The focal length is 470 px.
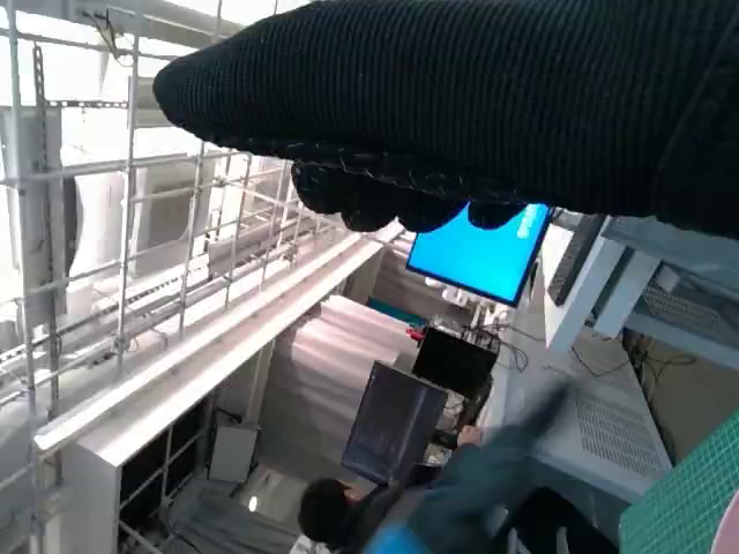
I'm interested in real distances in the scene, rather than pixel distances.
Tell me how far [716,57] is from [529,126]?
0.74 inches

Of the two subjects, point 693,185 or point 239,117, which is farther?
point 239,117

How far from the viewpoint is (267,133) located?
0.072 m

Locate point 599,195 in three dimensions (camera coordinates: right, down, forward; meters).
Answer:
(0.029, -0.010, 0.057)

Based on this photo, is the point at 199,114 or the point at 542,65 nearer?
the point at 542,65

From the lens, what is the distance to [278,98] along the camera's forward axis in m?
0.068

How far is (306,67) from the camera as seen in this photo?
0.213 feet

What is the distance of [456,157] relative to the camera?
0.062 m

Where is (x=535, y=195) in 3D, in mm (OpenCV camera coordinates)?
(22, -11, 61)

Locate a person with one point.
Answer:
(322,508)

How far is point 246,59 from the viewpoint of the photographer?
0.228ft

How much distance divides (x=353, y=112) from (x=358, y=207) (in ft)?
0.129

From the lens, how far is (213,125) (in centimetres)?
7.5

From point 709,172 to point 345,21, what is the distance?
4.8cm

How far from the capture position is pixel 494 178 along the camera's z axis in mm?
62

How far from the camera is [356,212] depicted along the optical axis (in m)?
0.104
